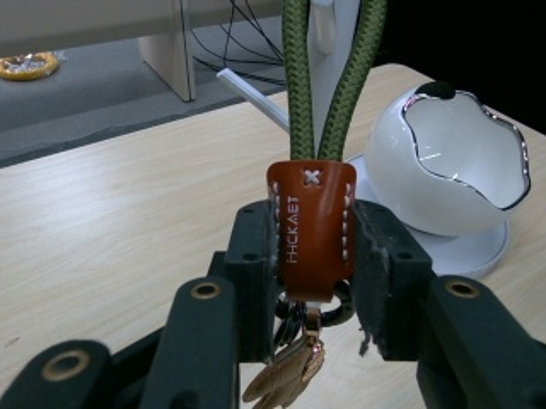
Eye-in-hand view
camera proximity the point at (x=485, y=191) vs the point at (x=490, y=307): the point at (x=490, y=307)
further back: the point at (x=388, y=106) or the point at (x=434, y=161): the point at (x=434, y=161)
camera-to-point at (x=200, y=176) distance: 38.5 centimeters
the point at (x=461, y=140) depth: 34.3 centimeters
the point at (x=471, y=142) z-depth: 34.0 centimeters
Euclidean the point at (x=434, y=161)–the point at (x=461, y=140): 3.1 centimeters
